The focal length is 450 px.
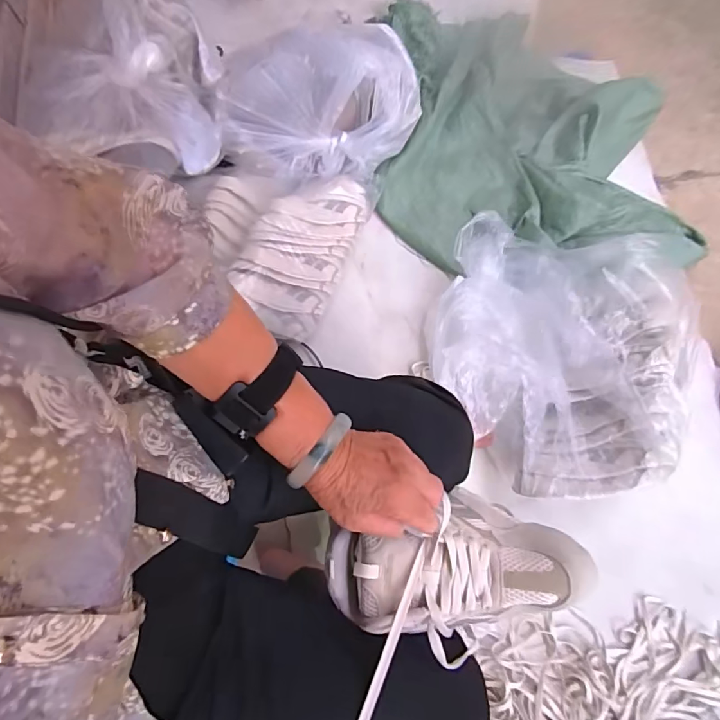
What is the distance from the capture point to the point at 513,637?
0.724m

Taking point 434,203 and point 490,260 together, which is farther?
point 434,203

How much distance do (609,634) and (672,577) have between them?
150mm

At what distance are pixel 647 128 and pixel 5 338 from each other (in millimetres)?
1286

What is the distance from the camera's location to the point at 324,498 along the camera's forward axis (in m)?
0.320

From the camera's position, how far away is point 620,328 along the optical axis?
2.487ft

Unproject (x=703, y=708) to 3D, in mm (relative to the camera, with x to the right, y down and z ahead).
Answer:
(521, 539, 732)

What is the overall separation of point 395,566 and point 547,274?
0.576m

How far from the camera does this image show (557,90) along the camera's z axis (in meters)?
1.036

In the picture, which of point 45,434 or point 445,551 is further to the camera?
point 445,551

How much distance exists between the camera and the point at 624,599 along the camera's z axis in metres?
0.774

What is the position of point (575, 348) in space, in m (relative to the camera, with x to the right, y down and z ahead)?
(0.341, -0.015, 0.777)

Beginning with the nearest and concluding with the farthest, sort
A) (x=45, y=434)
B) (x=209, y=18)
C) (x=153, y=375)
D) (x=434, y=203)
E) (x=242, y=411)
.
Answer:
(x=45, y=434) < (x=242, y=411) < (x=153, y=375) < (x=434, y=203) < (x=209, y=18)

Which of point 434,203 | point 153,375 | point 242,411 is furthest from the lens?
point 434,203

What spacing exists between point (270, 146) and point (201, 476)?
68.0 cm

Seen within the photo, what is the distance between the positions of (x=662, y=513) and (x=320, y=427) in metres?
0.782

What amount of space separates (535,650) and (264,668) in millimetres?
557

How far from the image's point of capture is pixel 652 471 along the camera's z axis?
67.9cm

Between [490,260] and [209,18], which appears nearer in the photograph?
[490,260]

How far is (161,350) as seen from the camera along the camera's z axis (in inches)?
10.59

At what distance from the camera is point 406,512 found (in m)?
0.323

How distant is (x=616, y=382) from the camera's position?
74.3cm

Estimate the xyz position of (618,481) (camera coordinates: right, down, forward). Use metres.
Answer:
(0.366, 0.178, 0.687)
